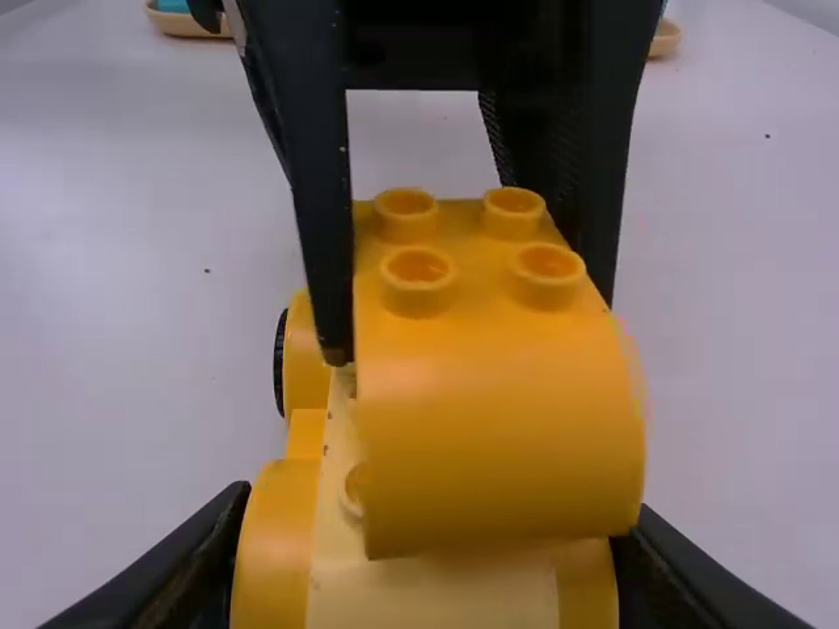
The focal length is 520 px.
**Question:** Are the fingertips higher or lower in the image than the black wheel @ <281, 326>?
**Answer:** The fingertips are lower in the image.

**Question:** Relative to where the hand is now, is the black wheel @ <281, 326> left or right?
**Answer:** It's left for the black wheel @ <281, 326>.

